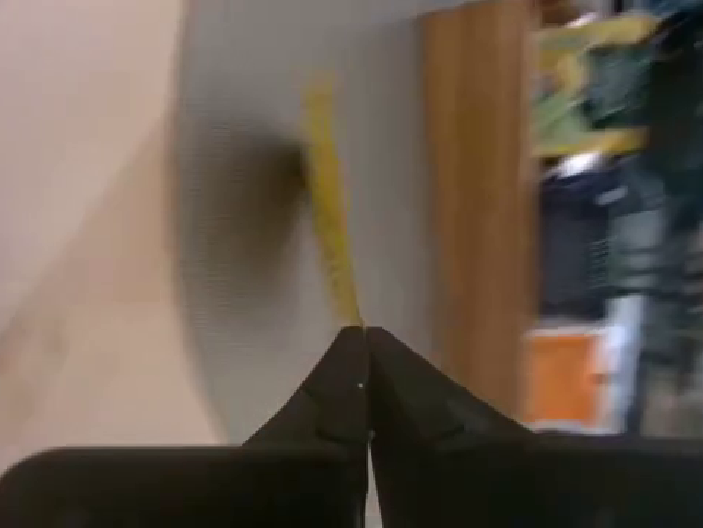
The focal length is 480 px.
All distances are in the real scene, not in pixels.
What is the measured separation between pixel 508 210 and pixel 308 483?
8.36 inches

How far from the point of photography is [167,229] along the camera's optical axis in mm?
130

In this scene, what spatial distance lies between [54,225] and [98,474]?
92 millimetres

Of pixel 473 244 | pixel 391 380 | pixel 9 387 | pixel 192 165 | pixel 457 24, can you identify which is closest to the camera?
pixel 391 380

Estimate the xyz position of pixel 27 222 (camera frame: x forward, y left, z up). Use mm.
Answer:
(101, 73, 9)

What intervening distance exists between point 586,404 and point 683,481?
0.25 m

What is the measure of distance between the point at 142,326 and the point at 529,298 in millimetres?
183

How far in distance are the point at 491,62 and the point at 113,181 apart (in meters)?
0.17

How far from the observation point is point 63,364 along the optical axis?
0.11 meters

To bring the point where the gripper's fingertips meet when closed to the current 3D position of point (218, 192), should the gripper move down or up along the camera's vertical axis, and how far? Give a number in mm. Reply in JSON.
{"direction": "up", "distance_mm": 41}

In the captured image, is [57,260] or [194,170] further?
[194,170]

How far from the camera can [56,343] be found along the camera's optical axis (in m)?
0.11

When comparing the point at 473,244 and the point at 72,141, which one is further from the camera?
the point at 473,244

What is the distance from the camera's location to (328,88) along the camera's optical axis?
0.586 ft

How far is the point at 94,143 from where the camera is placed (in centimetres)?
11.2

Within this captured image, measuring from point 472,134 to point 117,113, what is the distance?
162 mm

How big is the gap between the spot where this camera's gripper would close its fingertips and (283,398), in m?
0.08

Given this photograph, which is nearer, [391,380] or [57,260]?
[391,380]

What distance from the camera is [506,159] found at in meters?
0.22

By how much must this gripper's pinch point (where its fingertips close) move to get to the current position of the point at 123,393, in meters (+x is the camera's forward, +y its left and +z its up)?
(0.015, 0.065, -0.016)

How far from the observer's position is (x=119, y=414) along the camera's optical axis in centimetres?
12.4

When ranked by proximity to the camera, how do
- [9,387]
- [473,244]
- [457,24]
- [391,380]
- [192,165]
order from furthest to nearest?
1. [473,244]
2. [457,24]
3. [192,165]
4. [9,387]
5. [391,380]

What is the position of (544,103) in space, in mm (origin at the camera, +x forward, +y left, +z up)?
(239, -94, 79)

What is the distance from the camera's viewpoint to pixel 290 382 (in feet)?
0.58

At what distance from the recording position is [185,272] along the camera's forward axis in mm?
136

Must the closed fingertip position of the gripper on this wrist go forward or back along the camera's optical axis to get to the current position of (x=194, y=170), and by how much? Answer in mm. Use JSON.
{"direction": "forward", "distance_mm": 25}

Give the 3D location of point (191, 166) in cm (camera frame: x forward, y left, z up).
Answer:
(13.4, 4.6, 2.8)
